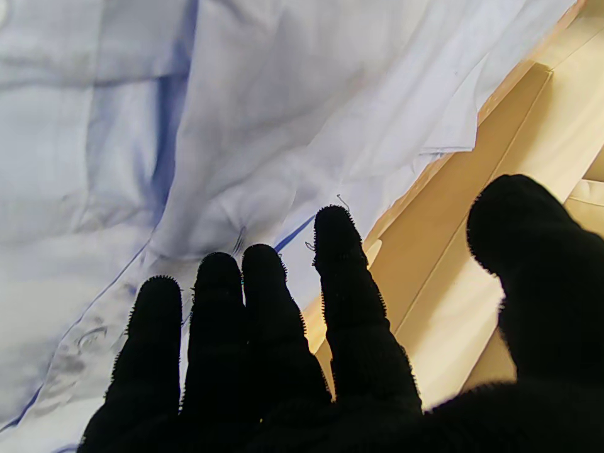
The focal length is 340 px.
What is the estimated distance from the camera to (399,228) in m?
0.44

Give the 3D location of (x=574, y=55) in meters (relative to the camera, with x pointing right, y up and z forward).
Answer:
(0.402, 0.254, 0.527)

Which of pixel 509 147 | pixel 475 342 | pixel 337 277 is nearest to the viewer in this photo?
pixel 337 277

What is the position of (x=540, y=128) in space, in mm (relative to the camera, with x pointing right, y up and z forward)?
(314, 129, 470)

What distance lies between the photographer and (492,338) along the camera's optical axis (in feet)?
1.17

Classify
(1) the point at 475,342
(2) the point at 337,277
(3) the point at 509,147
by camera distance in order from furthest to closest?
(3) the point at 509,147 > (1) the point at 475,342 > (2) the point at 337,277

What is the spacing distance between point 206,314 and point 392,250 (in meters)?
0.35

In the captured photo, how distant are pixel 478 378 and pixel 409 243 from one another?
15.7cm

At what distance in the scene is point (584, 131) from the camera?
0.46m

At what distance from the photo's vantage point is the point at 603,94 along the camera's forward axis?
0.48 meters

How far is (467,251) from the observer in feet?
1.33

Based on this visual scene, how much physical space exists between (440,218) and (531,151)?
0.492 feet

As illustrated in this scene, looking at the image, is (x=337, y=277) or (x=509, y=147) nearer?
(x=337, y=277)

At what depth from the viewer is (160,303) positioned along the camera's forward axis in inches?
4.24

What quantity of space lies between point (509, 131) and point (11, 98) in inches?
21.15

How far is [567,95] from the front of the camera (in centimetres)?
49.0

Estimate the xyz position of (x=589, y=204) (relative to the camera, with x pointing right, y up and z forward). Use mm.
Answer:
(324, 25, 404)

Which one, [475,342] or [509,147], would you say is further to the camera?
[509,147]

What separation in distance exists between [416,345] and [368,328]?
293 mm

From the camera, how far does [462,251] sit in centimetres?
40.5

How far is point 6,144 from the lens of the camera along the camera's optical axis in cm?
8.7

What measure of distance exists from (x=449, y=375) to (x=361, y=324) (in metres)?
0.30
